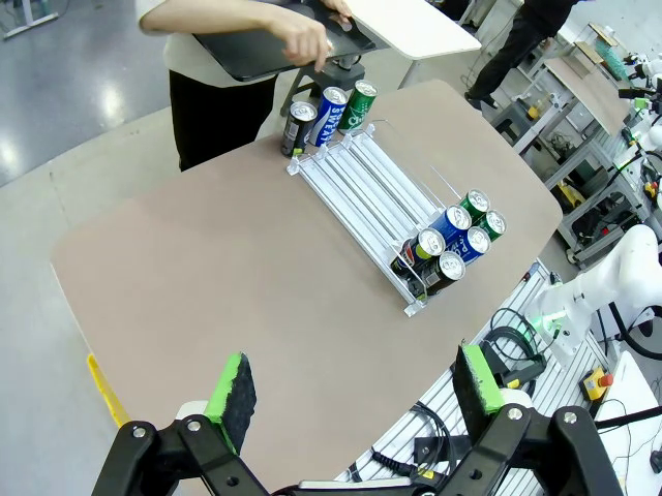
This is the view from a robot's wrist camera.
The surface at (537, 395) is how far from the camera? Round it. 0.85 metres
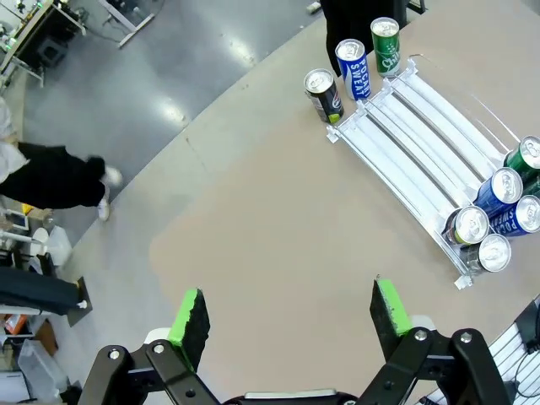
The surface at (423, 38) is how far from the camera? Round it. 0.55 metres
